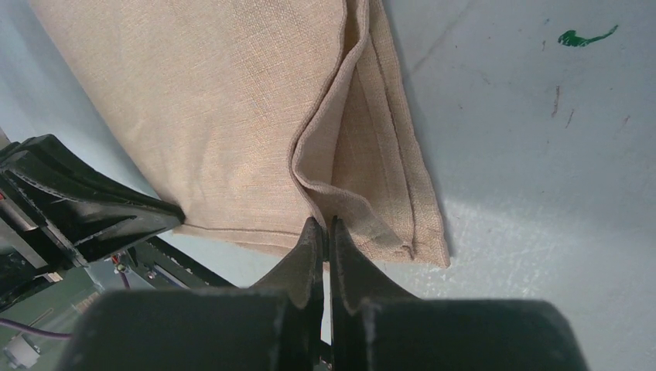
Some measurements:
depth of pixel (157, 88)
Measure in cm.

21.9 cm

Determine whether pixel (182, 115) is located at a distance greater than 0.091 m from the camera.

yes

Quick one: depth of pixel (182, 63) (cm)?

19.2 cm

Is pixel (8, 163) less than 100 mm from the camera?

no

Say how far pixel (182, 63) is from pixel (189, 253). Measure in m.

0.224 m

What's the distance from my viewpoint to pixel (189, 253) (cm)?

35.3 cm

